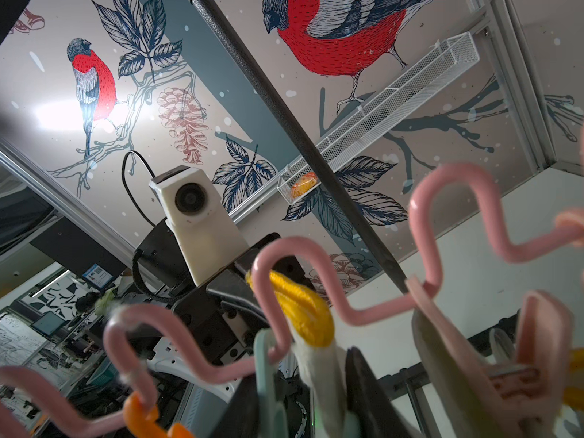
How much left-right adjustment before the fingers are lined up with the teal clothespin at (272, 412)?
left: 1.1 centimetres
